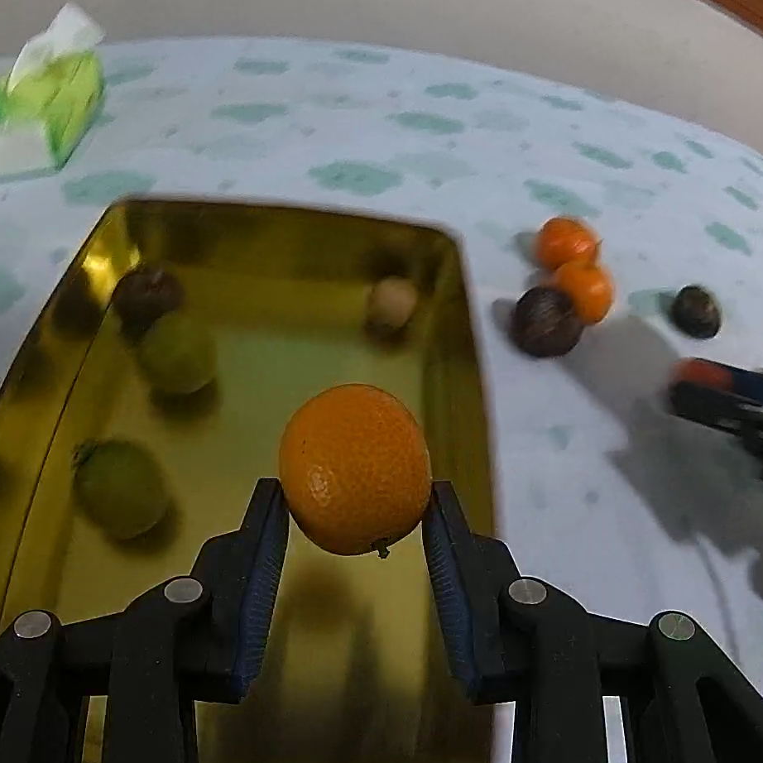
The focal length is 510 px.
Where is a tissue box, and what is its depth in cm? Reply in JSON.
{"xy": [16, 131], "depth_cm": 28.9}
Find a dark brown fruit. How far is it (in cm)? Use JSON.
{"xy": [545, 326], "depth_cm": 24.8}
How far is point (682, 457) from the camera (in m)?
0.231
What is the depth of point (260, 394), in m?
0.226
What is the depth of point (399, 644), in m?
0.166
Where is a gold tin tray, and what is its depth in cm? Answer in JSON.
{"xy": [352, 714], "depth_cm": 14.8}
